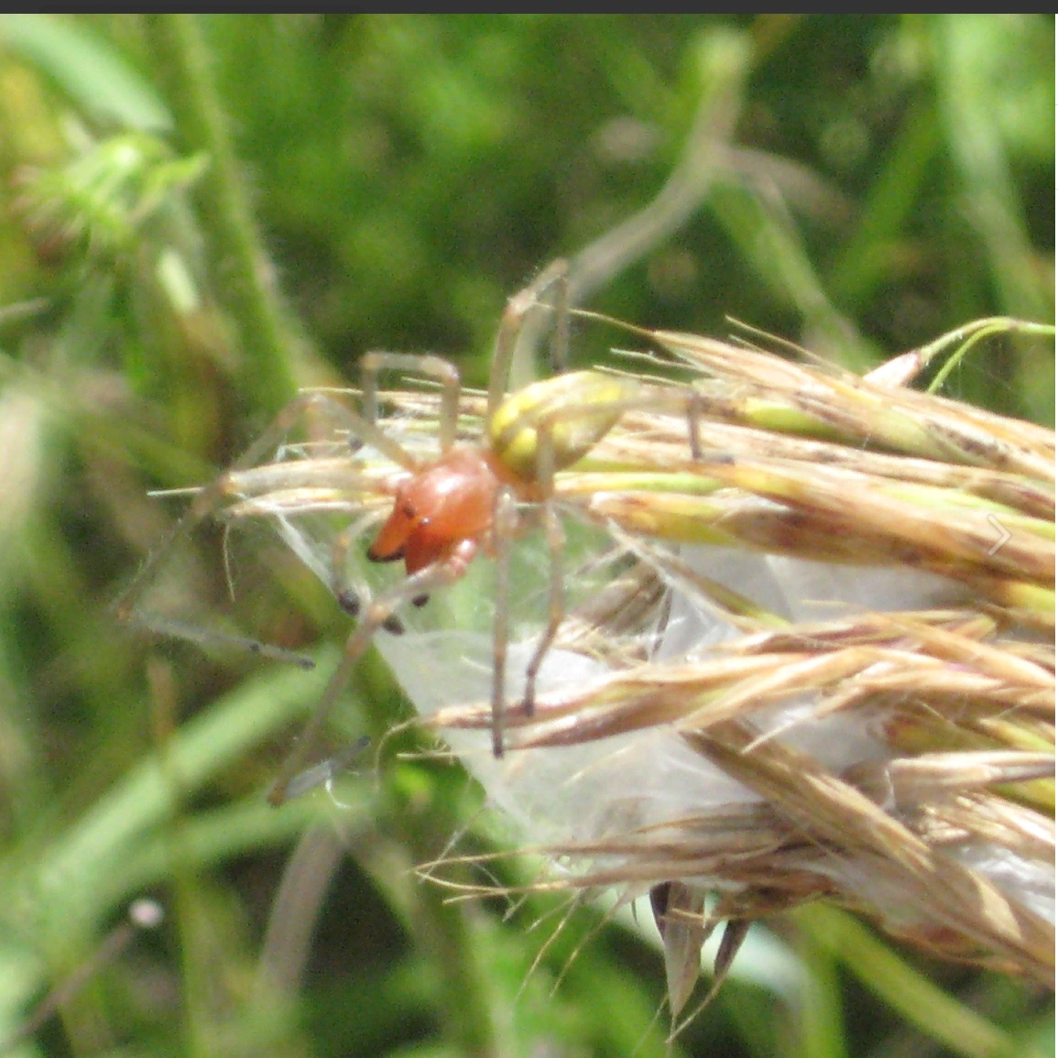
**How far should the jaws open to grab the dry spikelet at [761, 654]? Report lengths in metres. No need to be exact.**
0.02 metres

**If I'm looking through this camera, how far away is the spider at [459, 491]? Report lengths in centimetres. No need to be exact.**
9 centimetres

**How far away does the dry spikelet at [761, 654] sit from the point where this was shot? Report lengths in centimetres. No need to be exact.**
7 centimetres

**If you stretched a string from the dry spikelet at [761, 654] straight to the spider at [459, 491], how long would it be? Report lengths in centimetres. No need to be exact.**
2 centimetres

